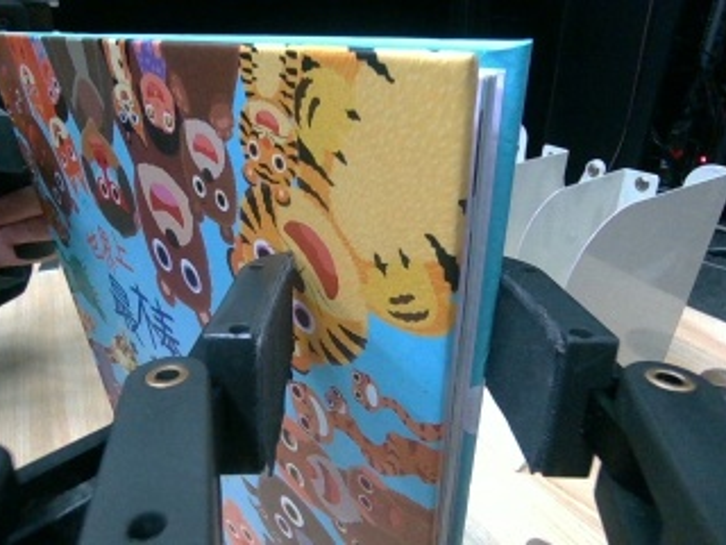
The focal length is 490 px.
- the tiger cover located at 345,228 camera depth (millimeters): 84
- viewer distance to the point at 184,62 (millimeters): 96
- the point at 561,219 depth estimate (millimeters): 324
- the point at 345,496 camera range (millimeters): 129
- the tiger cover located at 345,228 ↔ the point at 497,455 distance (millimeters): 286
